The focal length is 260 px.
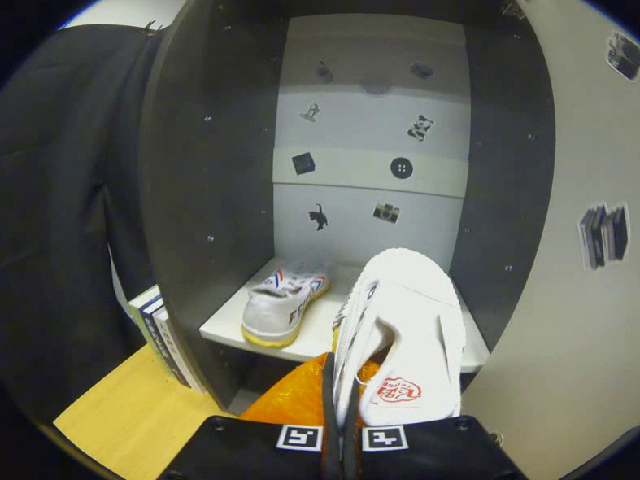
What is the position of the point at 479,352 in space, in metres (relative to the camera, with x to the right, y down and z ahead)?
(0.178, 0.149, 0.231)

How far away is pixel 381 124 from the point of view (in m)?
0.381

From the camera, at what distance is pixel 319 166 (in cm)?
42.7

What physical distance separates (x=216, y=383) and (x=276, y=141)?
463mm

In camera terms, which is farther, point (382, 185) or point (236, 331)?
point (382, 185)

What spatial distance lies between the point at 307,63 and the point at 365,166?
25.0 cm

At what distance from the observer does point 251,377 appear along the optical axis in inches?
15.97

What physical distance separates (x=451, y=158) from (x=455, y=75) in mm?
183

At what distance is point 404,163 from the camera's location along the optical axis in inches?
15.49

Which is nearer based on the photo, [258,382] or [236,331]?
[236,331]

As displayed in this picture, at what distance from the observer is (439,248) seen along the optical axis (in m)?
0.429

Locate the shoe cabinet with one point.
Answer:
[201,189]

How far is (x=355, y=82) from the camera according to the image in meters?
0.363

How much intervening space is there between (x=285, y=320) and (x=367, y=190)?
277 mm

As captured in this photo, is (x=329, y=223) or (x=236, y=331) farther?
(x=329, y=223)

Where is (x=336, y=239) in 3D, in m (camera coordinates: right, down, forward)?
(0.029, -0.001, 0.465)

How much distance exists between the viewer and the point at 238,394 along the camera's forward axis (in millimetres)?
364

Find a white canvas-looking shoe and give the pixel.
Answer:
[408, 329]

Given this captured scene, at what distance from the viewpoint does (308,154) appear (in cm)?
42.3
